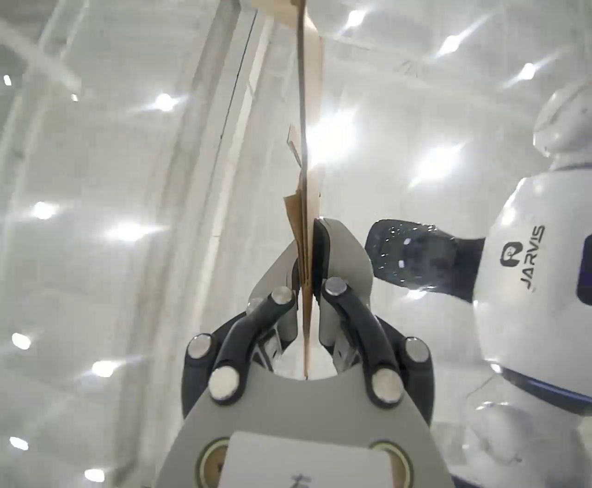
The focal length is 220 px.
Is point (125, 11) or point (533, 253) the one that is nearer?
point (533, 253)

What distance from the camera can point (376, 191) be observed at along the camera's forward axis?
2.689 metres

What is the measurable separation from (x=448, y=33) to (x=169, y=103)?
435.1 centimetres

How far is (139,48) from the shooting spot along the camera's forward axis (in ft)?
10.222

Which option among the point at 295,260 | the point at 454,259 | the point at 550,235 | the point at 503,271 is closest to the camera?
the point at 295,260

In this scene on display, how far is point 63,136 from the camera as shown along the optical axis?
2731 mm

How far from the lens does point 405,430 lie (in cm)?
4.9

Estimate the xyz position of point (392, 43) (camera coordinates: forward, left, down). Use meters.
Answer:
(3.235, -1.366, -2.818)

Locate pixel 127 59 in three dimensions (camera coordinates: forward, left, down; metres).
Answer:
(3.054, 2.570, -2.555)

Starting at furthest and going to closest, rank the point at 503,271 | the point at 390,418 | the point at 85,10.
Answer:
1. the point at 85,10
2. the point at 503,271
3. the point at 390,418

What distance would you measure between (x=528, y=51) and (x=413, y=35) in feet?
5.364

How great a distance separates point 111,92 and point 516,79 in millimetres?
5807

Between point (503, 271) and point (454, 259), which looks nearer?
point (503, 271)

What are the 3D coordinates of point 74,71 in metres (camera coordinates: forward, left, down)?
(2.743, 3.148, -2.217)

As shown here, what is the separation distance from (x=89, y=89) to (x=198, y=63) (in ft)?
5.453

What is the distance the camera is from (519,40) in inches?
112.66

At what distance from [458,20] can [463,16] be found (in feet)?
0.279

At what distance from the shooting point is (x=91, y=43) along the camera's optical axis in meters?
2.764

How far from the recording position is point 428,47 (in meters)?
3.156

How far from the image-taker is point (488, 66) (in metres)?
3.014

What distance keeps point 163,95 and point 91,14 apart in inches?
53.71

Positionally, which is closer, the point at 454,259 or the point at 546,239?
the point at 546,239

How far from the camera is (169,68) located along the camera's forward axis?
11.119 feet
